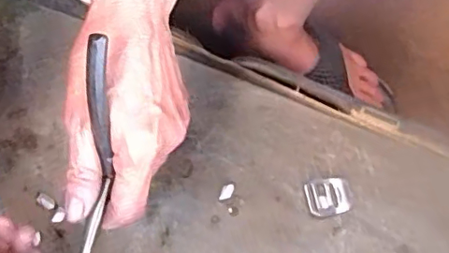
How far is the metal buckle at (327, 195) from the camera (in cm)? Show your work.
Opposite edges: (304, 198), (349, 198)
Real size ≈ 3.6 cm
Size in the image = 349 - 304 = 45 px
Focal length ≈ 530 px
Depth = focal length · real size / size in the image = 530 · 3.6 / 45 = 42.4 cm
